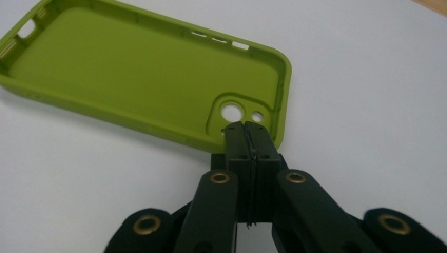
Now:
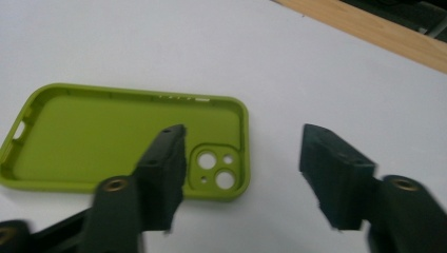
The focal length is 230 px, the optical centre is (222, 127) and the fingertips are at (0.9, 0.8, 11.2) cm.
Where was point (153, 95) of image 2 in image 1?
[185, 28]
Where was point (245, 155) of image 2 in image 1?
[279, 117]
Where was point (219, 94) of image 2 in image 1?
[261, 43]
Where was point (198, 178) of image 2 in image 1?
[218, 129]
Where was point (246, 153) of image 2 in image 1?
[281, 116]
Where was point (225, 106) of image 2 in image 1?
[264, 60]
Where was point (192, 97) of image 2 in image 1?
[229, 40]
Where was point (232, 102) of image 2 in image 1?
[276, 56]
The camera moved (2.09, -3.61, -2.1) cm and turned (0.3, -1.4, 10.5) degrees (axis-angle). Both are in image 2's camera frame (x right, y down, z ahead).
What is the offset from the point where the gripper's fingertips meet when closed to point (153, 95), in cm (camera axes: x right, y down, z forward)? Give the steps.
In image 1: (185, 28)
Lens distortion: small
Without the rotation = (185, 28) rotated by (-0.3, 1.4, -10.5) degrees = (174, 38)
Parallax in y = 38 - 95 = -57 px
Pixels from centre = 38 - 127 = -89 px
Depth = (focal length × move down - pixels from centre × move ahead) / parallax = (230 × (-3.61) - (-89) × (-2.1)) / (-57) = (-830.3 - 186.9) / (-57) = -1017.2 / (-57) = 17.8 cm
Right of the camera = (x - centre x) × depth / focal length = (153 - 222) × 17.8 / 230 = -5.3 cm
Down from the camera = (y - centre y) × depth / focal length = (95 - 127) × 17.8 / 230 = -2.5 cm
From the fingertips = (right, down, depth) - fingertips = (-5.3, -2.5, 17.8) - (0.9, 0.8, 11.2) = (-6.2, -3.3, 6.6) cm
Between the fingers? no
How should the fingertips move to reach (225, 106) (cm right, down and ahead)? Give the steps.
In image 1: (264, 60)
Lens distortion: small
Without the rotation = (264, 60) rotated by (-0.3, 1.4, -10.5) degrees = (257, 54)
Parallax in y = 54 - 106 = -52 px
Pixels from centre = 54 - 127 = -73 px
Depth = (focal length × move down - pixels from centre × move ahead) / parallax = (230 × (-3.61) - (-73) × (-2.1)) / (-52) = (-830.3 - 153.3) / (-52) = -983.6 / (-52) = 18.9 cm
Right of the camera = (x - centre x) × depth / focal length = (225 - 222) × 18.9 / 230 = 0.2 cm
Down from the camera = (y - centre y) × depth / focal length = (106 - 127) × 18.9 / 230 = -1.7 cm
From the fingertips = (right, down, depth) - fingertips = (0.2, -1.7, 18.9) - (0.9, 0.8, 11.2) = (-0.7, -2.5, 7.7) cm
Between the fingers? no
